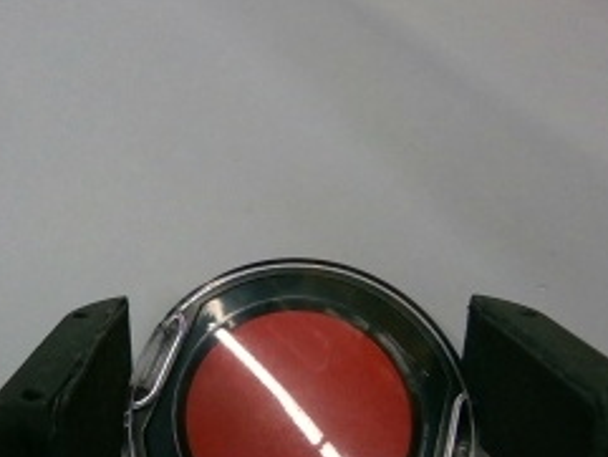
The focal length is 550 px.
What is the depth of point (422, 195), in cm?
12.5
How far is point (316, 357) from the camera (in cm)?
8.8
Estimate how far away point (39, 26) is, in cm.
15.9
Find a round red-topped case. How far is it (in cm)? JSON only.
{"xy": [301, 430], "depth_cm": 8.3}
